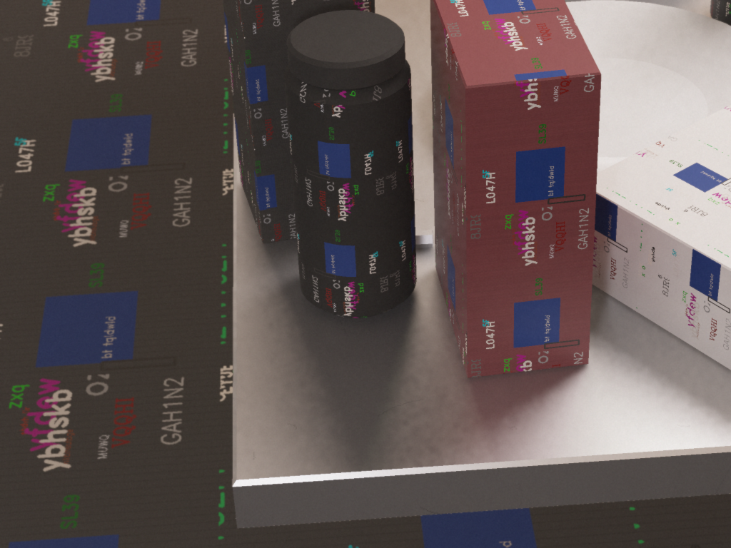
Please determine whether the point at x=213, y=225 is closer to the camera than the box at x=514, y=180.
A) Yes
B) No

B

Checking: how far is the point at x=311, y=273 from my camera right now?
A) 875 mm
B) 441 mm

A

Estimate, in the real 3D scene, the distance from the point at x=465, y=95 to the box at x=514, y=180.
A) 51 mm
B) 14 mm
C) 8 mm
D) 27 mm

A

